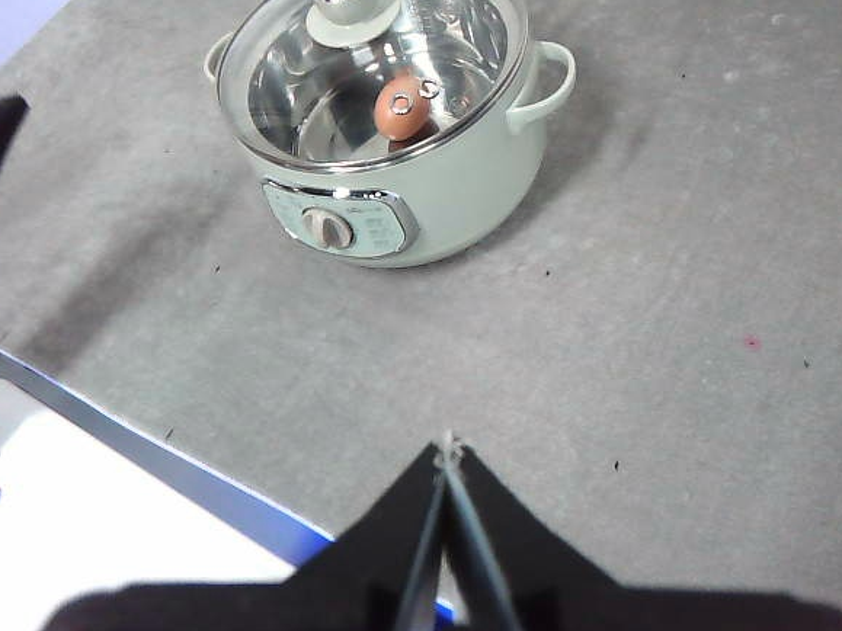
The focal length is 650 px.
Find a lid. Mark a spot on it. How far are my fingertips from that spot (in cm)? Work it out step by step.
Where the fingertips would meet: at (453, 457), depth: about 13.4 cm
Lid: at (349, 71), depth: about 55.6 cm
Forward = object depth - fingertip depth = 55.6 - 13.4 = 42.2 cm
Right of the fingertips: about -8.8 cm
Down from the fingertips: about -24.5 cm
Straight-line distance = sqrt(forward^2 + right^2 + down^2) = sqrt(42.2^2 + (-8.8)^2 + (-24.5)^2) = 49.6 cm
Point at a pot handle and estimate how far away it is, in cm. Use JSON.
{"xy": [521, 115], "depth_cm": 45.2}
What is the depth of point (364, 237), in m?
0.475
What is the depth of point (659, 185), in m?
0.542
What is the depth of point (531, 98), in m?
0.466
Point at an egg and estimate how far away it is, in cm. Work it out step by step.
Position in the image: (402, 111)
Edges: (389, 82), (412, 136)
Size in pixels = sqrt((412 - 389)^2 + (136 - 82)^2) = 59 px
Physical size: about 4.6 cm
Depth = focal length * physical size / size in pixels = 650 * 4.6 / 59 = 50.7 cm
